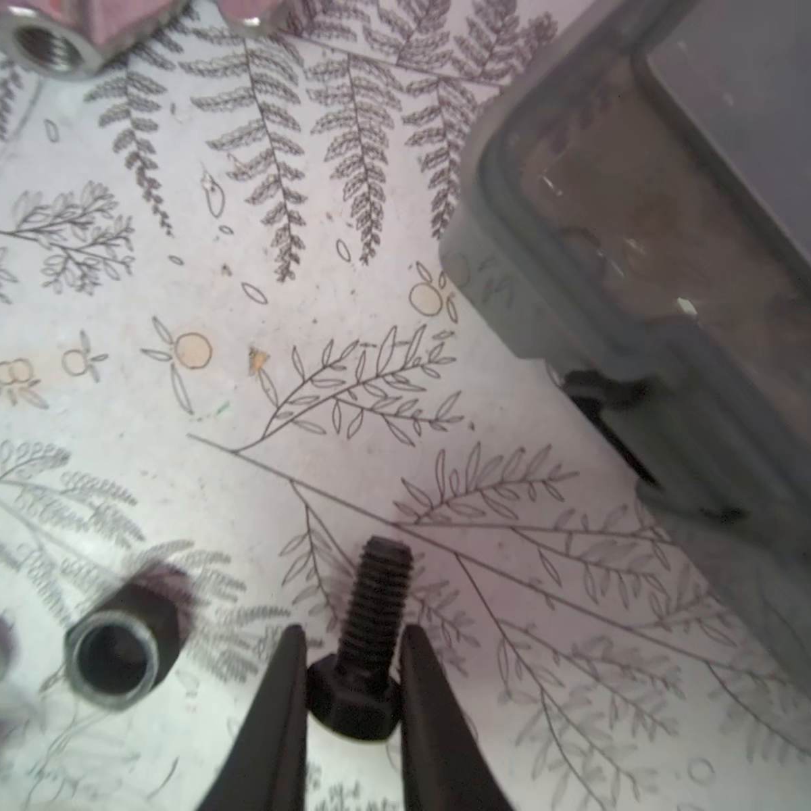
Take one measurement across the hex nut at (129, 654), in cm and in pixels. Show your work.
Physical size ≈ 2.0 cm
Edges: (93, 609), (154, 686)
Apparent size = √((154 − 93)² + (686 − 609)²) = 98 px
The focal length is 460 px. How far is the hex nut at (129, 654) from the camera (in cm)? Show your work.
Depth = focal length × physical size / apparent size = 460 × 2.0 / 98 = 9.4 cm
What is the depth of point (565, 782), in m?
0.112
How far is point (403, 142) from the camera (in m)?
0.107
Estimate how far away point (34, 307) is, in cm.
10.7
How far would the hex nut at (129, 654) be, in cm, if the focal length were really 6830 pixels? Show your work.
Depth = focal length × physical size / apparent size = 6830 × 2.0 / 98 = 139.4 cm
